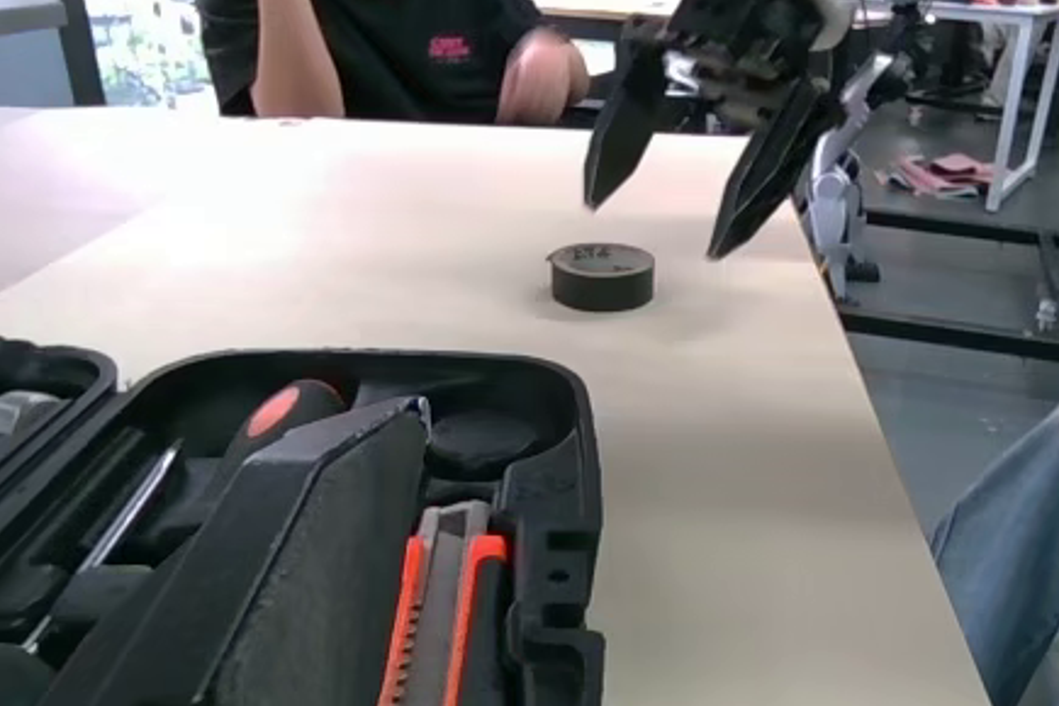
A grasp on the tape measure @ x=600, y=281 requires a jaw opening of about 4.5 cm.
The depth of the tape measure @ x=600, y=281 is 42.4 cm.
